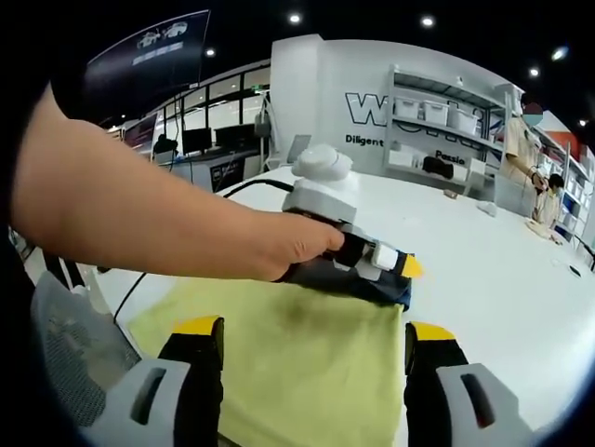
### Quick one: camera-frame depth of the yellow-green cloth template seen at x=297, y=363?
19 centimeters

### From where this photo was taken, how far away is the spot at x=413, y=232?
46 centimeters

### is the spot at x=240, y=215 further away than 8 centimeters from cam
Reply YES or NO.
YES

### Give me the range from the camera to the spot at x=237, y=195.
70 centimeters

